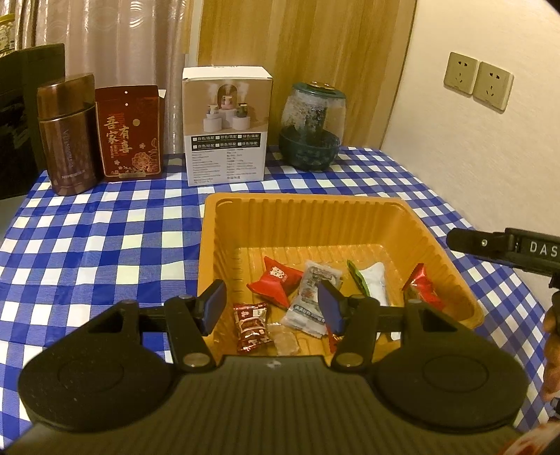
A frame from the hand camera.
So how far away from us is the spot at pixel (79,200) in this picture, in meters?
approx. 0.343 meters
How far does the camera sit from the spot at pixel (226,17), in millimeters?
approx. 369 millimeters
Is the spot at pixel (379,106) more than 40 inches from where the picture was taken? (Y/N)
N
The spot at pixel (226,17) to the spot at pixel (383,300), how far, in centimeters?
approx. 51.7 centimeters
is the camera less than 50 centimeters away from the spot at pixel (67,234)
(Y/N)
Y
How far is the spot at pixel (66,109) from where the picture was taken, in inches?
approx. 10.8 inches
